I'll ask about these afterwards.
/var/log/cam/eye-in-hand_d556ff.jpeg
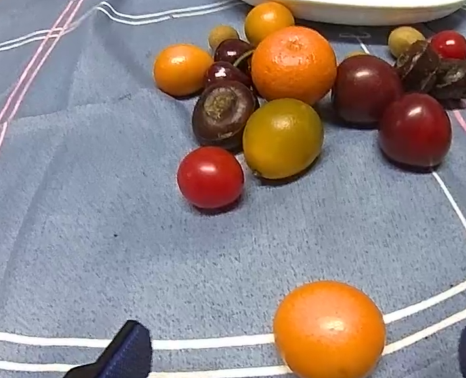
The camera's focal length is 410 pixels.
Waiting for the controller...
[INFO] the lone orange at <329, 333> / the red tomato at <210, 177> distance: 9.0 cm
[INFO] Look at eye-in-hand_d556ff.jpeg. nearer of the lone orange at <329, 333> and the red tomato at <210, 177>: The lone orange
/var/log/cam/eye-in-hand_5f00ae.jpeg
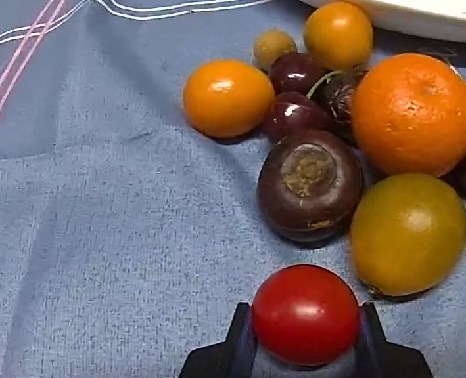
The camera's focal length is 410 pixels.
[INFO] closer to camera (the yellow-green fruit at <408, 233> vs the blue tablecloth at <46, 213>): The yellow-green fruit
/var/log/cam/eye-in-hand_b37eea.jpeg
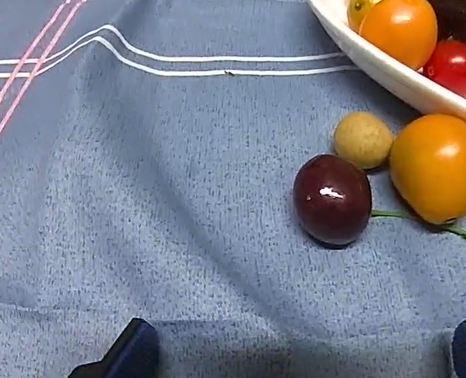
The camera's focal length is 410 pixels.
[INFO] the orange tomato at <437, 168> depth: 12.3 cm
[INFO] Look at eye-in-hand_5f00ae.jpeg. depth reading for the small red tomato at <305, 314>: 10.1 cm
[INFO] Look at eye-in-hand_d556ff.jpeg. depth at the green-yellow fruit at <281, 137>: 18.3 cm
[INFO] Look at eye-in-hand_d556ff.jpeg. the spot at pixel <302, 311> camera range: 12.3 cm
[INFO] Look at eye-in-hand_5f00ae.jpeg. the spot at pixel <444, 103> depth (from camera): 11.5 cm
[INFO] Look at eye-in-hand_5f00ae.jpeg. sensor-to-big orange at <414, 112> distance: 11.5 cm
